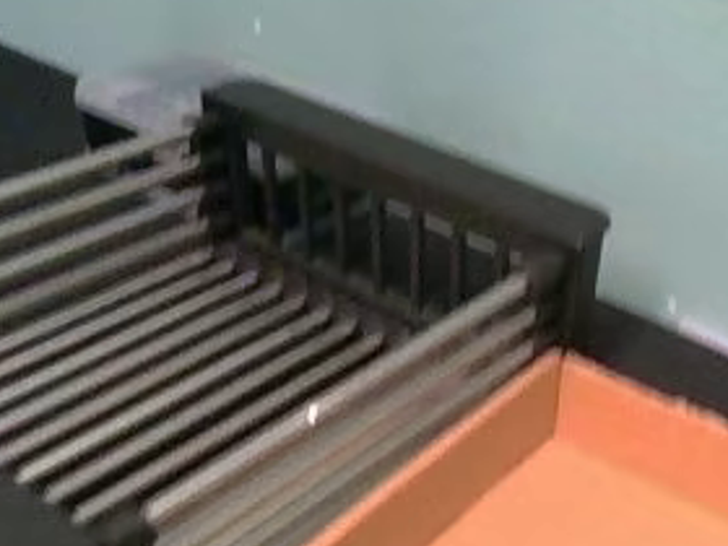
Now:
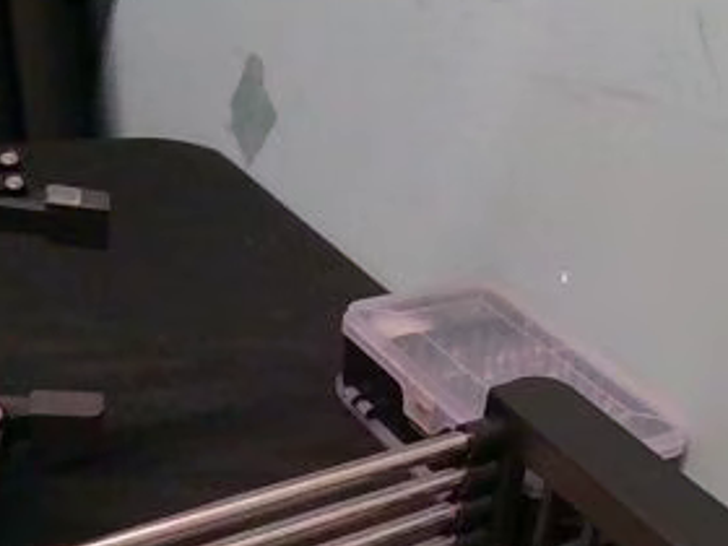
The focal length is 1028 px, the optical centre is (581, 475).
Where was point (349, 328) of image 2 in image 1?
[82, 102]
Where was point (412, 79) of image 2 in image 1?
out of view
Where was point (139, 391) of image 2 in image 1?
out of view
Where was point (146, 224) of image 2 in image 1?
out of view
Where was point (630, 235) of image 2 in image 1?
out of view
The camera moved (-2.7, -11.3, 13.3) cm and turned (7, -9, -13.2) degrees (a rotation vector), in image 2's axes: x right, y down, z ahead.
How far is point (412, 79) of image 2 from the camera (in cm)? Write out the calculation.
Same point in image 1: out of view, so can't triangulate
Estimated depth ≈ 56.2 cm
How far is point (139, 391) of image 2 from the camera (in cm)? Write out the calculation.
Same point in image 1: out of view, so can't triangulate
Estimated depth ≈ 49.0 cm
